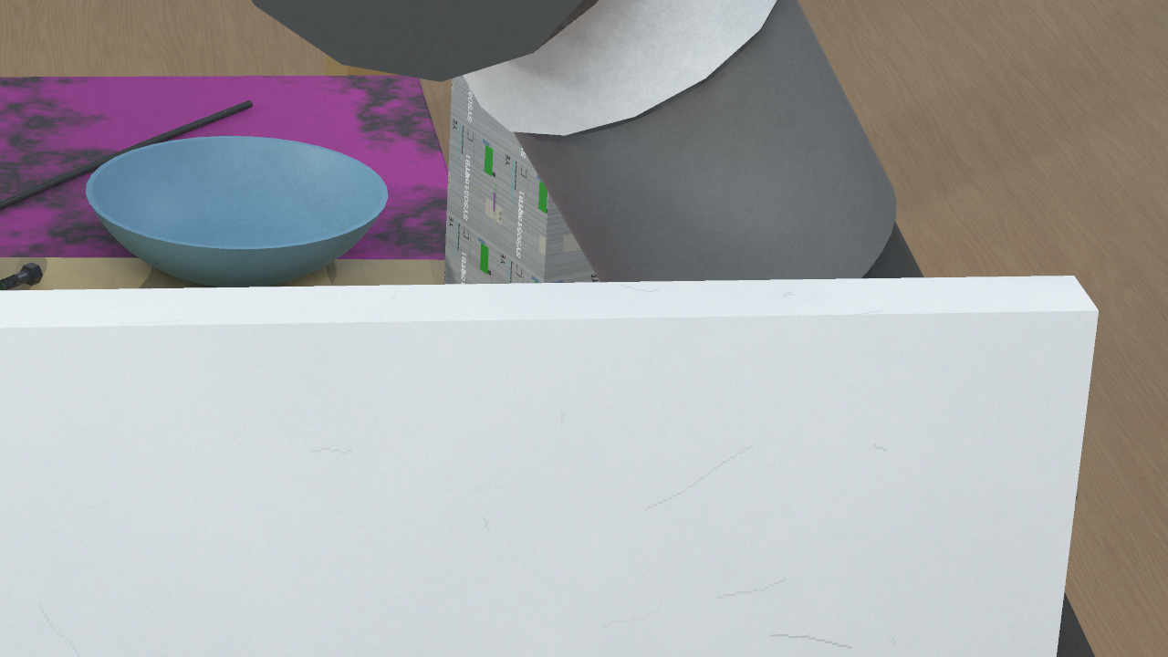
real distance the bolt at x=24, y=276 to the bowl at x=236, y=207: 0.13 metres
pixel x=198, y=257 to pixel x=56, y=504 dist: 0.91 metres
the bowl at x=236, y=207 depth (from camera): 1.79 metres
